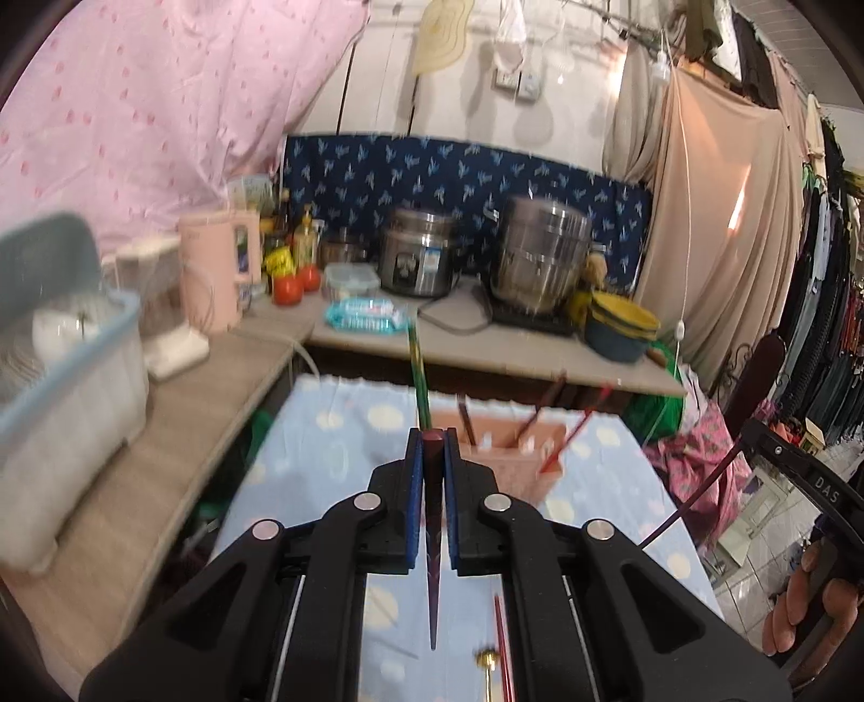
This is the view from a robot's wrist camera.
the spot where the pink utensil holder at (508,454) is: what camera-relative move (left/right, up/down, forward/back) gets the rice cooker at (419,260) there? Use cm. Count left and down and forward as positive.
[-11.7, 36.8, -61.5]
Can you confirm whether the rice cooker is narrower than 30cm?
Yes.
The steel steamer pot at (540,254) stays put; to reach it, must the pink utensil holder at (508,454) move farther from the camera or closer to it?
farther
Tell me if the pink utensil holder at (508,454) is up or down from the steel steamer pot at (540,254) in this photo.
down
